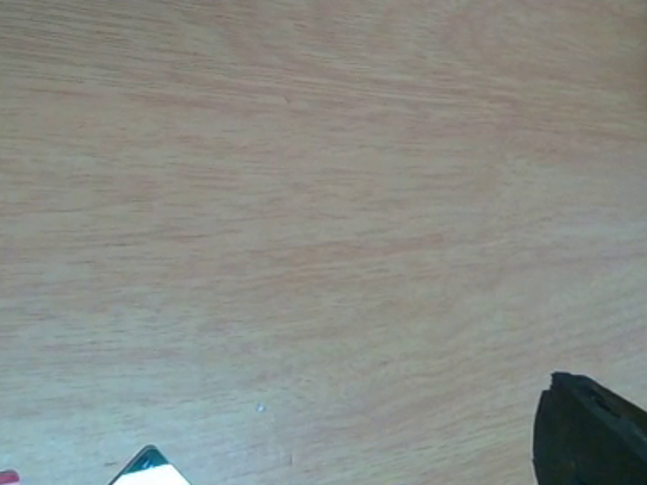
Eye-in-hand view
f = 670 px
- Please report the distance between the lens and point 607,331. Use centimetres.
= 35.8
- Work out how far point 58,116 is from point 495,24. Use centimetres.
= 18.9
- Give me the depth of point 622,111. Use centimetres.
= 34.6
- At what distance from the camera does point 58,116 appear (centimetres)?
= 18.0
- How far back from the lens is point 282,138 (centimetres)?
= 22.6
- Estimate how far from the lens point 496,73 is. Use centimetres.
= 28.7
